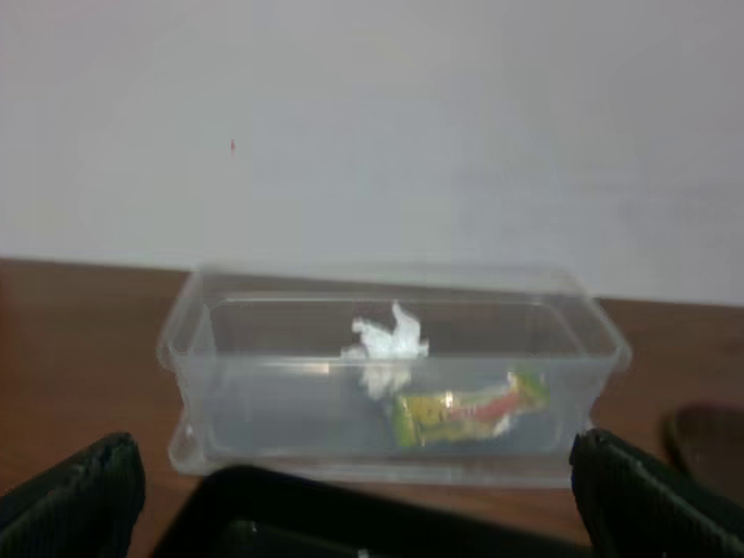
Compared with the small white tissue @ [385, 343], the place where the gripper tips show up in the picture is lower.
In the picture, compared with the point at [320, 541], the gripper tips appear higher.
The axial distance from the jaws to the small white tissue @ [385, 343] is 29.7cm.
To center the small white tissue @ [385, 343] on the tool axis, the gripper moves 2.5cm right and 16.9cm down.
